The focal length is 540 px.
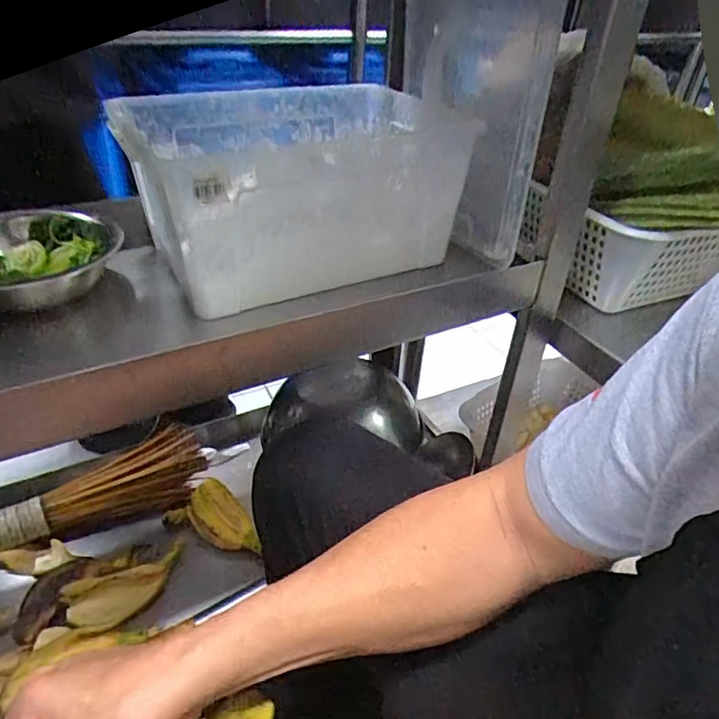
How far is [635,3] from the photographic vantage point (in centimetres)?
38.5

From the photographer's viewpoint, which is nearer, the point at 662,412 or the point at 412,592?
the point at 662,412

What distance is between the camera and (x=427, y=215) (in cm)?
53.5

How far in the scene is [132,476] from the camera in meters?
0.704

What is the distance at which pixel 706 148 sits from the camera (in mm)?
489

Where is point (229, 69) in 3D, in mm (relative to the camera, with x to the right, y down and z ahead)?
(-292, -652, 1205)

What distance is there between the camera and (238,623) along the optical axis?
31.5cm

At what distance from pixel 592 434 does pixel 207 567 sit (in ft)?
1.783

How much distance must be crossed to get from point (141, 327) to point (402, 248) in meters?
0.264

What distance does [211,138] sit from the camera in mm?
582

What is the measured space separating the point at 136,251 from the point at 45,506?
1.158 feet

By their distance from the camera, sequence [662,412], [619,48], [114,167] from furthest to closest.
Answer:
[114,167], [619,48], [662,412]

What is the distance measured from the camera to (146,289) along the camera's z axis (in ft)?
1.746

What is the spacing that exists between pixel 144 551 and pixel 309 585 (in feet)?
1.368

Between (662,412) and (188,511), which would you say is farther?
(188,511)

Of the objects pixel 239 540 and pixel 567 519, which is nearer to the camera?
pixel 567 519

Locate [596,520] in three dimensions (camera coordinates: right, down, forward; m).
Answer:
(0.128, 0.087, 0.290)

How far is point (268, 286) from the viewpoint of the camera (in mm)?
490

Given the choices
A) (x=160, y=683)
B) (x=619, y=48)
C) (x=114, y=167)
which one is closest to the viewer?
(x=160, y=683)

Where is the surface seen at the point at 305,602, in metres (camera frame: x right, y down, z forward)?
(-0.033, 0.148, 0.326)

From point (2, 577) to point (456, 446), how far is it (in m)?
0.587

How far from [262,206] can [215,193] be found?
42mm

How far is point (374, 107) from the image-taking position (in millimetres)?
626
